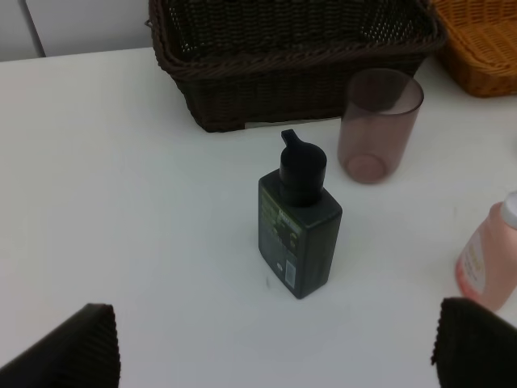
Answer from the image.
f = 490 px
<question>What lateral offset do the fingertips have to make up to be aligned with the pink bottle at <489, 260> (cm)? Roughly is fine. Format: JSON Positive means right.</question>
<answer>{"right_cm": 17}</answer>
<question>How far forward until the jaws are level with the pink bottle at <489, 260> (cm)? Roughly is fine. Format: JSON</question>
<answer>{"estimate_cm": 22}</answer>
